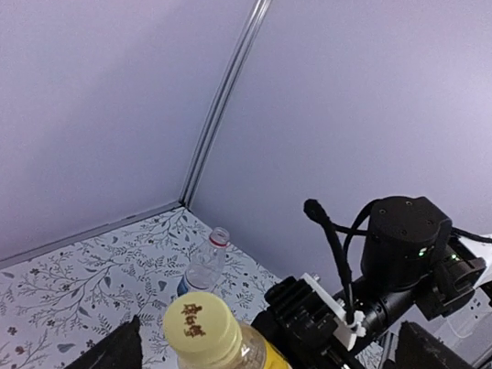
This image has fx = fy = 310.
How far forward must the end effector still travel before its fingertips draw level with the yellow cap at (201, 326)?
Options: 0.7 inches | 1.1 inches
0.7 inches
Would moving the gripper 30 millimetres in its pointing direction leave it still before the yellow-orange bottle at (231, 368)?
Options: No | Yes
No
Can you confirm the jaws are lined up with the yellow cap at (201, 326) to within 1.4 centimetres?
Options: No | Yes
No
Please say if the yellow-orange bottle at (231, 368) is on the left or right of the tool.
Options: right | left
left
